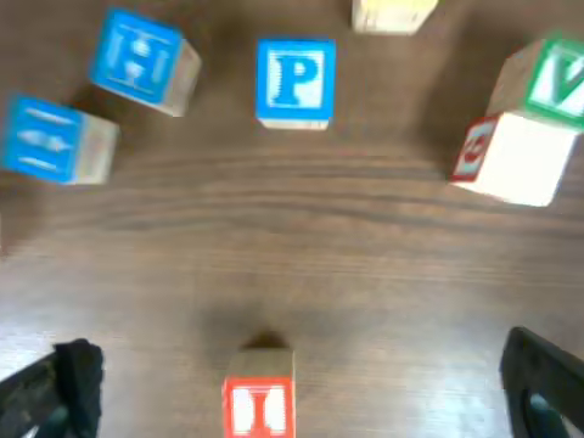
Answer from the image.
- Gust hitting the cube at pixel (x=61, y=140) on its centre-facing side: would it move right or left in the photo?
- left
- Measuring sideways from the block at pixel (x=147, y=61), which edge of the frame, right or left, could a ruler reach only in the longest distance?
- right
- Which edge of the cube at pixel (x=61, y=140), right or left as the camera sees it, should a person grab to hold it at the end nearest the gripper?
- right
